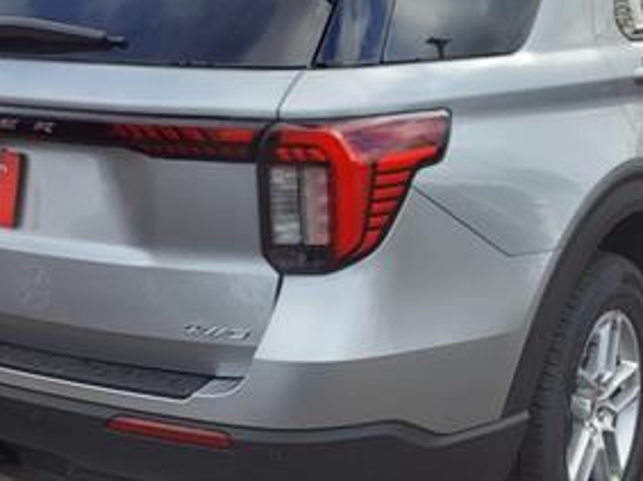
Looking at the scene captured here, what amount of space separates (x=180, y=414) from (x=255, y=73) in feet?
2.20

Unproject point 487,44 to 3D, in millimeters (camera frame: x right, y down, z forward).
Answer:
(363, -430, 2591)

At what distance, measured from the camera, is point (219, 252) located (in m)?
2.30

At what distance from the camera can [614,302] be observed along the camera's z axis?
2983 mm

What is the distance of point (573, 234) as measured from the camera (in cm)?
268

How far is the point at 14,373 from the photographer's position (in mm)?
2539

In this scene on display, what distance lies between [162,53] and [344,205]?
0.51 m

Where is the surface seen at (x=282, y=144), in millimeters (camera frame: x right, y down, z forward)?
(-71, -179, 2211)

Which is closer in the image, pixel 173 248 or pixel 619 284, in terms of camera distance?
pixel 173 248

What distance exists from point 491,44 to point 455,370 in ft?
2.38

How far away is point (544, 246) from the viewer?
2585 mm

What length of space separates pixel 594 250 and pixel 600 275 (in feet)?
0.38

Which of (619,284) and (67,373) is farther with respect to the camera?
(619,284)

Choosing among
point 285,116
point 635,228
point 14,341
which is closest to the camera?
point 285,116

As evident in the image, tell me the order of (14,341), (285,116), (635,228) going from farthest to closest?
1. (635,228)
2. (14,341)
3. (285,116)

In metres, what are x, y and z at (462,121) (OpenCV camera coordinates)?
(0.29, -0.24, 2.42)

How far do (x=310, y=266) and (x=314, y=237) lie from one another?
2.3 inches

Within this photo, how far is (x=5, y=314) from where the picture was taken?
257 cm

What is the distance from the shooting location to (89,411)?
7.96ft

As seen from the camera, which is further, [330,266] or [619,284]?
[619,284]

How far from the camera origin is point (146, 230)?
236 cm

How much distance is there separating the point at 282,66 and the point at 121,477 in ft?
2.91

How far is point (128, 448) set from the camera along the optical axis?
2402 millimetres
